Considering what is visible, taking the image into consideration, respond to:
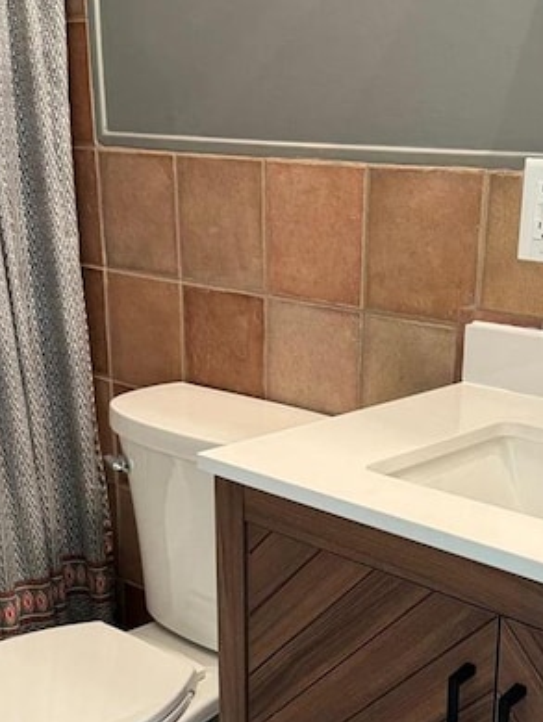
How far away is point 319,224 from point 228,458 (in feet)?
2.00

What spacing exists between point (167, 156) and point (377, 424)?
2.54 feet

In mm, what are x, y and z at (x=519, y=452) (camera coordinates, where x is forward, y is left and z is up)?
(1346, -303, -112)

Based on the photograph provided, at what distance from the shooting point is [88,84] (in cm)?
203

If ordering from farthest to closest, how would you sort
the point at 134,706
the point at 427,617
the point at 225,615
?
1. the point at 134,706
2. the point at 225,615
3. the point at 427,617

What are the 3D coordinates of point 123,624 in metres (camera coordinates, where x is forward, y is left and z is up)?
(2.20, 0.30, -0.53)

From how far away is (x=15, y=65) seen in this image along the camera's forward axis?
6.43ft

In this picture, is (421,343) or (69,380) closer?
(421,343)

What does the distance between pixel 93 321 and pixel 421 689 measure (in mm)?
1257

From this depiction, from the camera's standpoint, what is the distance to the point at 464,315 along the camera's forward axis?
1.54 metres

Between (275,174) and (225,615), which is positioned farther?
(275,174)

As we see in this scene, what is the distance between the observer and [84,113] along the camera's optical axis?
205cm

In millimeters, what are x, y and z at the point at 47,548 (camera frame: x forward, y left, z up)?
(2033, 411, -346)

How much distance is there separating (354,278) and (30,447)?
0.69m

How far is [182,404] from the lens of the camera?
70.6 inches

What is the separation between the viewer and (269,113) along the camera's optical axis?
175 centimetres

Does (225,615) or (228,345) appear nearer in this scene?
(225,615)

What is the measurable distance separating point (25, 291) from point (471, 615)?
1.22m

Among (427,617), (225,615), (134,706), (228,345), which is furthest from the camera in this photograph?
(228,345)

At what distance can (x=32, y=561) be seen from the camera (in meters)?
2.01

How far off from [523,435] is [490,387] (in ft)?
0.58

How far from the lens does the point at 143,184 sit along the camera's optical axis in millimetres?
1969

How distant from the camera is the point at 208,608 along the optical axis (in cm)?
171
